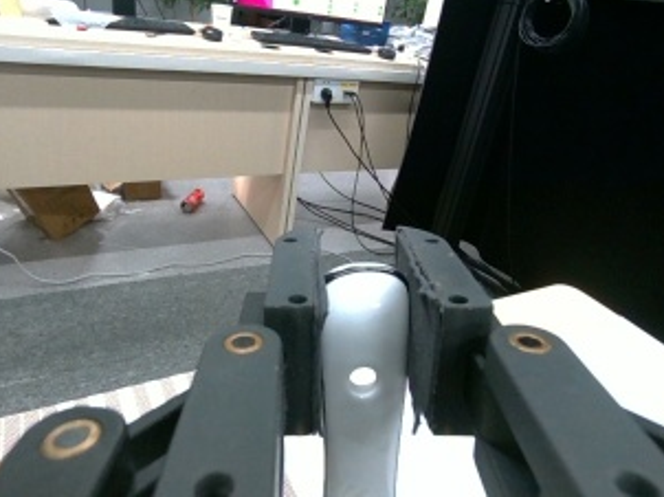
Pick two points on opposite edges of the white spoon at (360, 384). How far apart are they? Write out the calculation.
Physical size ≈ 1.4 cm
Edge pixels: (324, 384), (405, 384)
Size in pixels = 405 - 324 = 81 px
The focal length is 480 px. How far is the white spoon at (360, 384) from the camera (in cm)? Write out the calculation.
Depth = focal length · physical size / size in pixels = 480 · 1.4 / 81 = 8.3 cm
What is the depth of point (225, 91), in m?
1.490
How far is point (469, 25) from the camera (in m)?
1.373
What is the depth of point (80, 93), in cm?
131.0
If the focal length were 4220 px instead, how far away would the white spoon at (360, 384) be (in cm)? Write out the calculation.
Depth = focal length · physical size / size in pixels = 4220 · 1.4 / 81 = 72.9 cm
